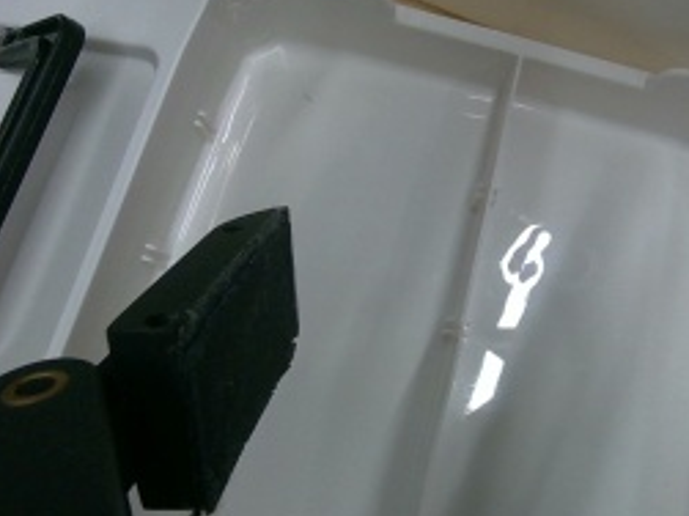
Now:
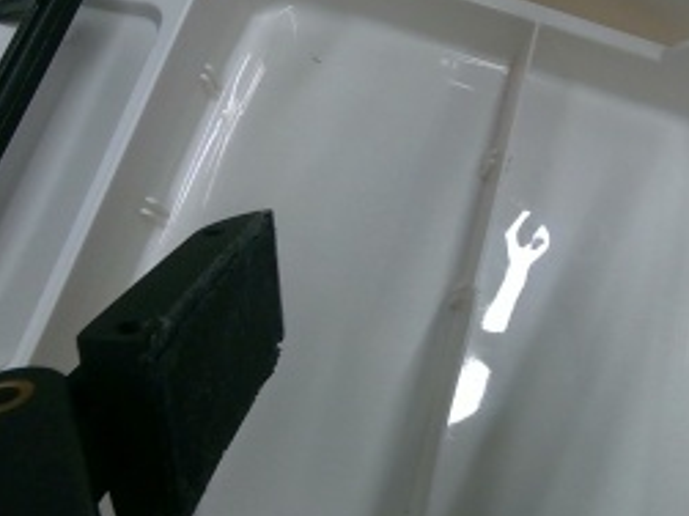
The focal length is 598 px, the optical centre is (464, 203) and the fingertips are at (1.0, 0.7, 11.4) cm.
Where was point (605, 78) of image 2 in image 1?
[591, 104]
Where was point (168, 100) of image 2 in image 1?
[163, 149]
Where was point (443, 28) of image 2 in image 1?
[429, 63]
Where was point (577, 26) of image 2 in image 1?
[560, 57]
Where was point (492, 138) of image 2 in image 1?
[480, 168]
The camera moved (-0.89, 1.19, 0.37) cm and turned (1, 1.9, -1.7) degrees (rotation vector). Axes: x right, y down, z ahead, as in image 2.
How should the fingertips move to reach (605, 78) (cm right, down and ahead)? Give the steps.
Same point in image 1: (591, 104)
Lens distortion: small
Corrected for the turn = (591, 104) rotated by (-1, -1.9, 1.7) degrees = (573, 119)
Parallax in y = 119 - 78 = 41 px
Pixels from centre = 119 - 203 = -84 px
Depth = (focal length * move down - pixels from centre * move ahead) / parallax = (598 * 1.19 - (-84) * 0.37) / 41 = (711.62 - (-31.08)) / 41 = 742.7 / 41 = 18.1 cm
Right of the camera = (x - centre x) * depth / focal length = (605 - 464) * 18.1 / 598 = 4.3 cm
Down from the camera = (y - centre y) * depth / focal length = (78 - 203) * 18.1 / 598 = -3.8 cm
From the fingertips = (right, down, depth) - fingertips = (4.3, -3.8, 18.1) - (1.0, 0.7, 11.4) = (3.3, -4.5, 6.7) cm
Between the fingers? no
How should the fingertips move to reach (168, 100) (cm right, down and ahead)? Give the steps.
Same point in image 1: (163, 149)
Lens distortion: small
Corrected for the turn = (163, 149) rotated by (-1, -1.9, 1.7) degrees = (140, 149)
Parallax in y = 149 - 100 = 49 px
Pixels from centre = 149 - 203 = -54 px
Depth = (focal length * move down - pixels from centre * move ahead) / parallax = (598 * 1.19 - (-54) * 0.37) / 49 = (711.62 - (-19.98)) / 49 = 731.6 / 49 = 14.9 cm
Right of the camera = (x - centre x) * depth / focal length = (168 - 464) * 14.9 / 598 = -7.4 cm
Down from the camera = (y - centre y) * depth / focal length = (100 - 203) * 14.9 / 598 = -2.6 cm
From the fingertips = (right, down, depth) - fingertips = (-7.4, -2.6, 14.9) - (1.0, 0.7, 11.4) = (-8.4, -3.3, 3.5) cm
Between the fingers? no
